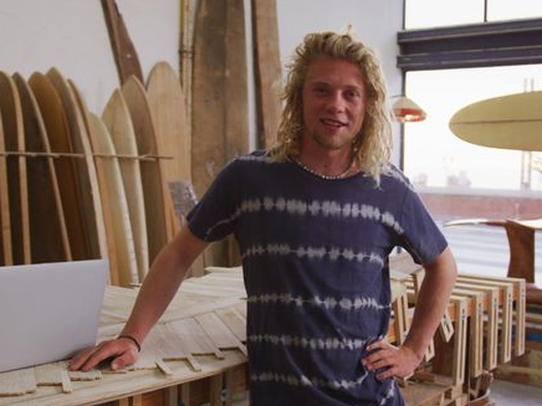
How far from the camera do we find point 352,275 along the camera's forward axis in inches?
63.0

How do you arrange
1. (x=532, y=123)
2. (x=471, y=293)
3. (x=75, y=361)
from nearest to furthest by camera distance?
(x=75, y=361), (x=471, y=293), (x=532, y=123)

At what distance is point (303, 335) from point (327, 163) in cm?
44

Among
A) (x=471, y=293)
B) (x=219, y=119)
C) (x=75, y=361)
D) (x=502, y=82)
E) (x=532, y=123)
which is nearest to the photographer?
(x=75, y=361)

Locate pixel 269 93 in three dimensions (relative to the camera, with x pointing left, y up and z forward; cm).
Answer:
(2, 102, 606)

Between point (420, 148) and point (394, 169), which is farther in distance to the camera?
point (420, 148)

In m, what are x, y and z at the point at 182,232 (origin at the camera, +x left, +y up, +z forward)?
(0.24, -0.08, 1.74)

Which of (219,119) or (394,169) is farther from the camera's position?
(219,119)

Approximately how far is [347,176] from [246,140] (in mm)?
4149

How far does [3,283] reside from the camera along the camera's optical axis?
1377 millimetres

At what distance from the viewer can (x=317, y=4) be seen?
22.8 ft

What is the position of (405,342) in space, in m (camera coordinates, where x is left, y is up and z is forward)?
(-0.38, -0.40, 1.82)

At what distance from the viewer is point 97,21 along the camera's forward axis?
14.8ft

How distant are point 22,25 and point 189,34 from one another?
1514mm

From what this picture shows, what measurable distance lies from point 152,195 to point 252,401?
8.60 feet

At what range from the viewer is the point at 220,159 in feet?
18.1

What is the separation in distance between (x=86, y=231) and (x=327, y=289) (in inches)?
92.8

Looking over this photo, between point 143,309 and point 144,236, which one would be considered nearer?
point 143,309

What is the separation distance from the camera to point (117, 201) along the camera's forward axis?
382cm

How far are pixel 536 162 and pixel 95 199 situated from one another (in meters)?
5.65

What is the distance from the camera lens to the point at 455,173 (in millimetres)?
8267

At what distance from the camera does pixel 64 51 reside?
431 centimetres

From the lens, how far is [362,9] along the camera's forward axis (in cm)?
766
